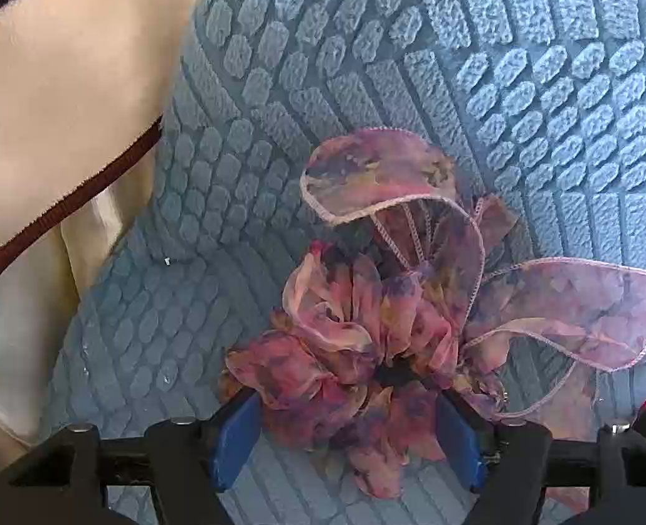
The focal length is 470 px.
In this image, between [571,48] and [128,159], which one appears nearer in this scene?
[571,48]

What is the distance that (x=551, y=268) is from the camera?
166mm

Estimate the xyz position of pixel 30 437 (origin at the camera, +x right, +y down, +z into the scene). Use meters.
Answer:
(-0.135, 0.077, 0.173)

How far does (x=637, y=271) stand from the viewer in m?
0.160

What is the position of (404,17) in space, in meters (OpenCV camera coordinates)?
(0.022, -0.071, 0.121)

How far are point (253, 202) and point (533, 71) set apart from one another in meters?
0.112

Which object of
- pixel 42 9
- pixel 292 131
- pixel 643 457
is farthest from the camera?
pixel 292 131

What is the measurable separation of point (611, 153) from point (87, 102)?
0.176m

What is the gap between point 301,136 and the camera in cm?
15.6

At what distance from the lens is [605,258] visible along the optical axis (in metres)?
0.162

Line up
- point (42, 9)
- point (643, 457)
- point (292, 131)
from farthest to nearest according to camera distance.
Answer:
point (292, 131)
point (42, 9)
point (643, 457)

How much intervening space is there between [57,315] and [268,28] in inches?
6.20

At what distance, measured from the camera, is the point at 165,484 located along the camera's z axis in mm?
73

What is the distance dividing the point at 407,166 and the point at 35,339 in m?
0.171

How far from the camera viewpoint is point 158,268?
0.202 m

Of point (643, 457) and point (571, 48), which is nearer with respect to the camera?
point (643, 457)

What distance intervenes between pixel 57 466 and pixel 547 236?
17.2 centimetres

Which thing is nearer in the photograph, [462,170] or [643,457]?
[643,457]

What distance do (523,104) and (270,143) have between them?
0.086 meters

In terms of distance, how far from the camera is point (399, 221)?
0.148 m

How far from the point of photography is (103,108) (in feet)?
0.473

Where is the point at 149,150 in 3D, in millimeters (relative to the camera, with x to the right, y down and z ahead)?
(-70, -46, 178)

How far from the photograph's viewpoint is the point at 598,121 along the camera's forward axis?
0.421 ft
